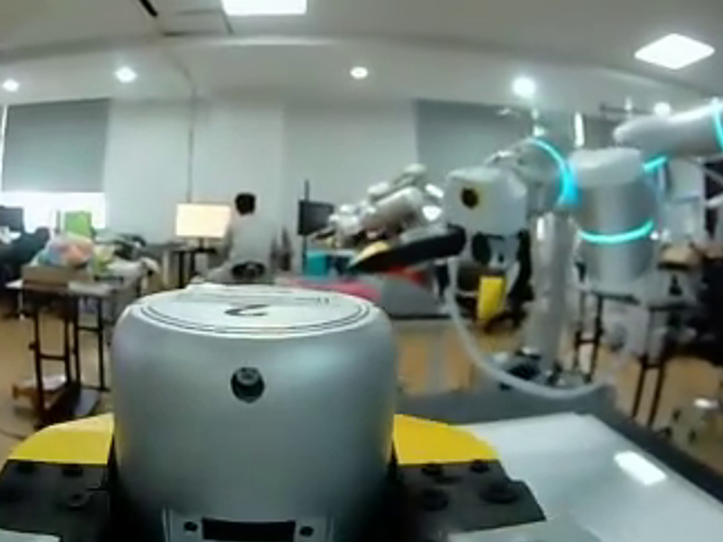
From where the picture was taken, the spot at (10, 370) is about 8 feet away.
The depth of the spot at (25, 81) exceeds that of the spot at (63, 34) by 2 feet.
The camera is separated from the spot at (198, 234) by 15 feet.
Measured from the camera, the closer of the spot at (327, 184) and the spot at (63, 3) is the spot at (63, 3).
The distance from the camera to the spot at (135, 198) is 14 feet.
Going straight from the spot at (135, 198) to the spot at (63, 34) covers 6 feet.
